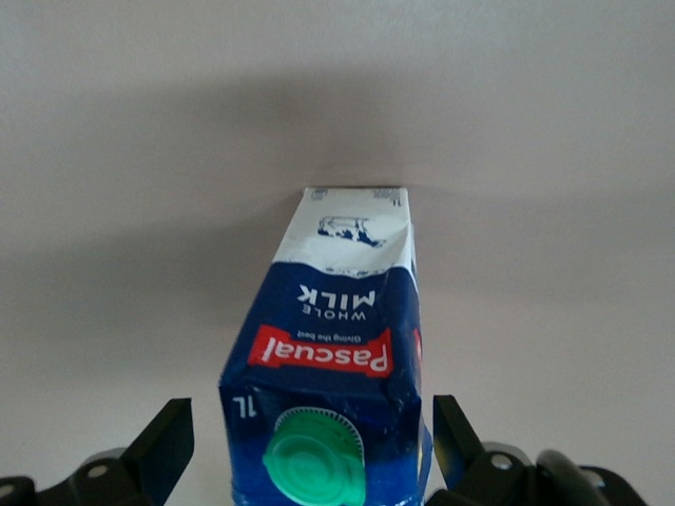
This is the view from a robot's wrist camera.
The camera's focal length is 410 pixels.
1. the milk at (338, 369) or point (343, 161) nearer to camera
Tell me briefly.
Looks like the milk at (338, 369).
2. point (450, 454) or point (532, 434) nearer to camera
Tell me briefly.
Looks like point (450, 454).
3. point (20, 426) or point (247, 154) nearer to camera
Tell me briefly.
Looks like point (247, 154).
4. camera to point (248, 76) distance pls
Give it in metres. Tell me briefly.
About 0.265 metres from the camera.
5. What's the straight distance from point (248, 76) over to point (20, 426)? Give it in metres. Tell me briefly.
I'd say 0.432 metres.
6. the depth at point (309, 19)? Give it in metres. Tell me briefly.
I'd estimate 0.250 metres.
